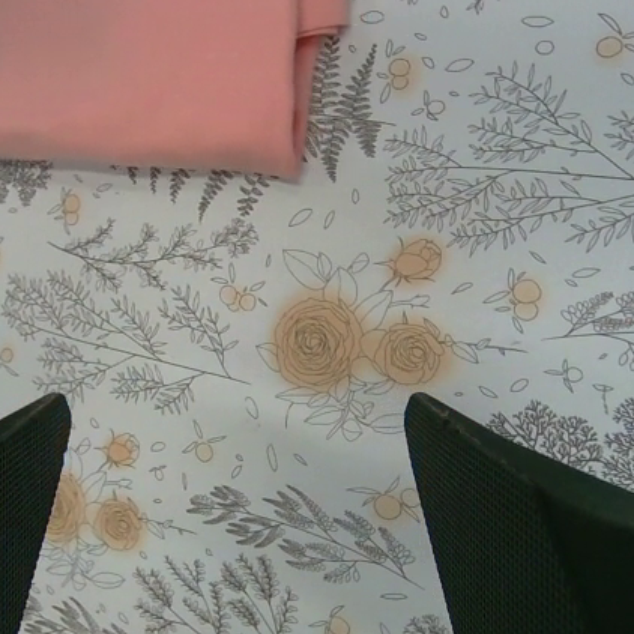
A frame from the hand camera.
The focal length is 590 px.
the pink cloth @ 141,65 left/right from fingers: 5 cm to the left.
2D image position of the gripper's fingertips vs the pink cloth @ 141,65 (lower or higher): Lower.
